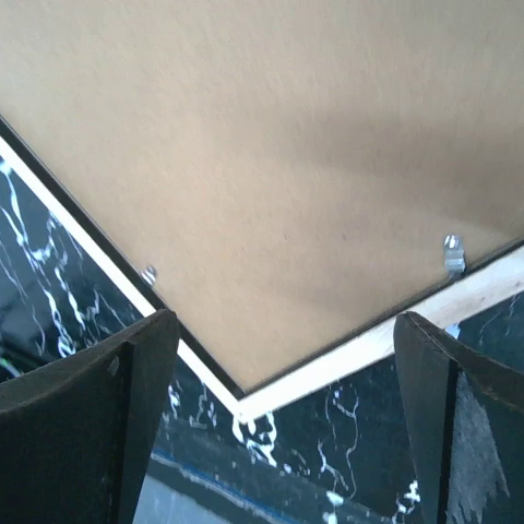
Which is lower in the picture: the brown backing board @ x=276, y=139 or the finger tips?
the finger tips
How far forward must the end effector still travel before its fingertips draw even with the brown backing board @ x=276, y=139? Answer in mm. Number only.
95
